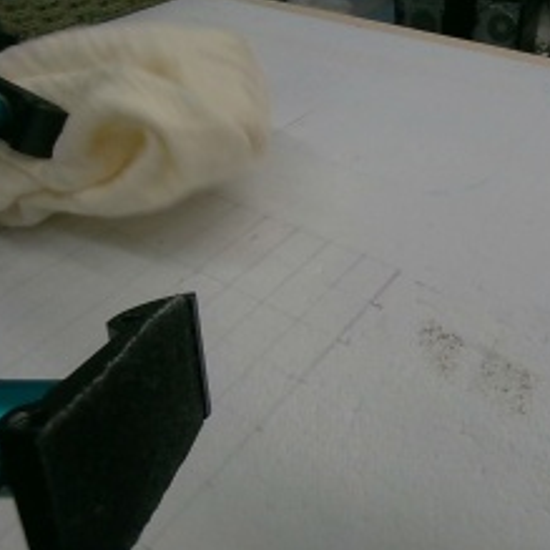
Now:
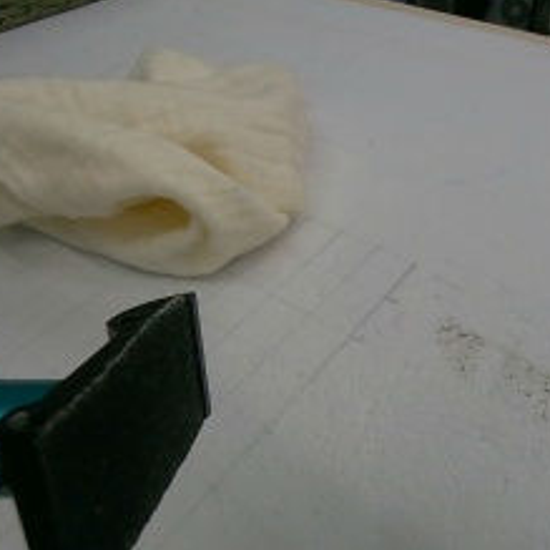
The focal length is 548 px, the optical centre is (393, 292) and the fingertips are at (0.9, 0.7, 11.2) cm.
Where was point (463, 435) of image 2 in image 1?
[443, 429]
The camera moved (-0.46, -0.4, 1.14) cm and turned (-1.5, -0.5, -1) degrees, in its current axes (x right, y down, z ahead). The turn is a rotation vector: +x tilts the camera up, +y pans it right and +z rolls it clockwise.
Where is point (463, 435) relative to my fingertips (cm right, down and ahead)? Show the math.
In image 1: (443, 429)
Lens distortion: small
Without the rotation = (443, 429) rotated by (1.5, 0.5, 1) degrees = (445, 415)
Disparity in y = 415 − 435 = -20 px
Pixels from centre = 415 − 292 = 123 px
Depth = (focal length × move down − pixels from centre × move ahead) / disparity = (548 × (-0.4) − 123 × 1.14) / (-20) = (-219.2 − 140.22) / (-20) = -359.42 / (-20) = 18.0 cm
Right of the camera = (x − centre x) × depth / focal length = (463 − 393) × 18.0 / 548 = 2.3 cm
Down from the camera = (y − centre y) × depth / focal length = (435 − 292) × 18.0 / 548 = 4.7 cm
From the fingertips = (right, down, depth) − fingertips = (2.3, 4.7, 18.0) − (0.9, 0.7, 11.2) = (1.4, 4.0, 6.8) cm
Between the fingers? no
